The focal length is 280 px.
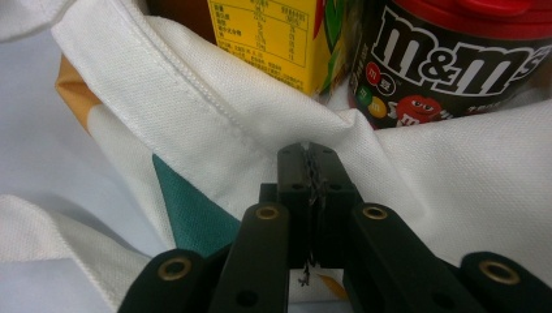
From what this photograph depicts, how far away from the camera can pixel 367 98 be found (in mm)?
127

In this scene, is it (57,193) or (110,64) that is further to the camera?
(57,193)

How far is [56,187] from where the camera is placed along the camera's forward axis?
12.2cm

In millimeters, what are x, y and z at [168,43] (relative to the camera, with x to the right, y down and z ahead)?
(-35, -38, 93)

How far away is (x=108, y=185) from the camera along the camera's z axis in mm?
122

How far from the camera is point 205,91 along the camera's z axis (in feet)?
0.302

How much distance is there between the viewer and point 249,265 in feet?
0.168

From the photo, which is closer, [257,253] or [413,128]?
[257,253]

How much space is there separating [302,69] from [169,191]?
0.215 feet

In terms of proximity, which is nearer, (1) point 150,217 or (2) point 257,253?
(2) point 257,253

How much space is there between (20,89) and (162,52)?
0.407 ft

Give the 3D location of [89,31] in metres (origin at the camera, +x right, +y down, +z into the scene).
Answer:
(-0.062, -0.042, 0.094)

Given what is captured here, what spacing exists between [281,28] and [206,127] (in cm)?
4.1

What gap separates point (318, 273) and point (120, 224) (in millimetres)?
80

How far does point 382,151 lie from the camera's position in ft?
0.334

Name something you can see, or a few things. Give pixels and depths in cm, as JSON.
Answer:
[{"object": "yellow carton", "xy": [274, 39], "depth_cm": 9.6}, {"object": "fabric", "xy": [313, 128], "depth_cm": 9.6}]

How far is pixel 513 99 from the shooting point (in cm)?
10.6

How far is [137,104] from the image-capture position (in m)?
0.096
